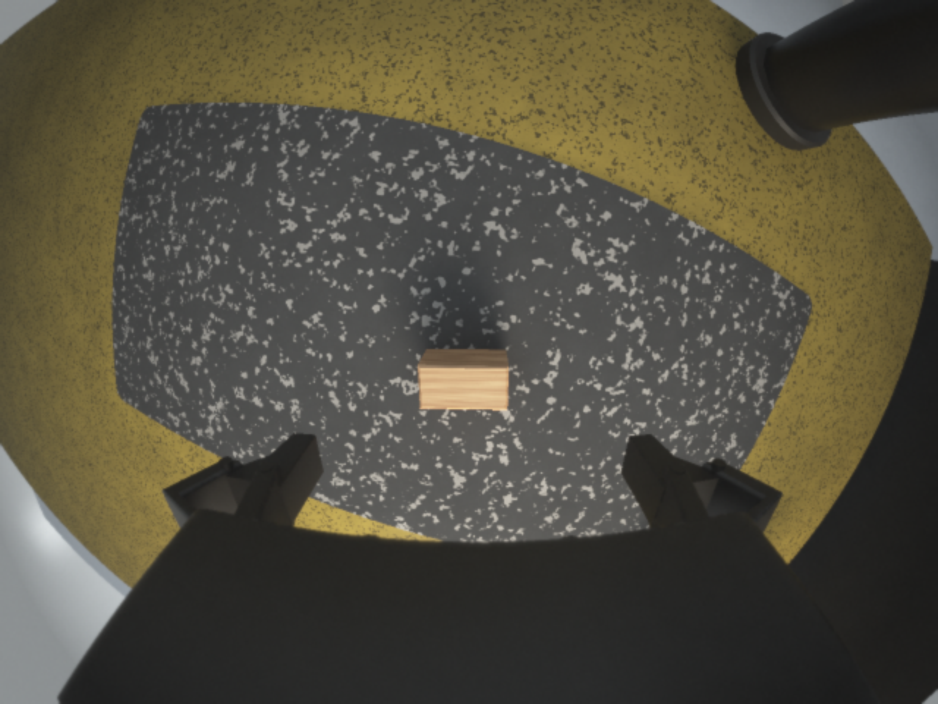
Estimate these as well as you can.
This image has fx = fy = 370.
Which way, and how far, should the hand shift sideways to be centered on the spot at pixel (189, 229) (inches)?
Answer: left 7.9 inches
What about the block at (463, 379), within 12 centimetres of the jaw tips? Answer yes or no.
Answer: yes
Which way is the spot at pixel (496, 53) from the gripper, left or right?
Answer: right
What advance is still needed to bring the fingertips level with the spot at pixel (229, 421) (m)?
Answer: about 0.110 metres
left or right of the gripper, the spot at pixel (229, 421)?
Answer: left
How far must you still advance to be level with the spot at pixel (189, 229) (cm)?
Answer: about 11.4 centimetres
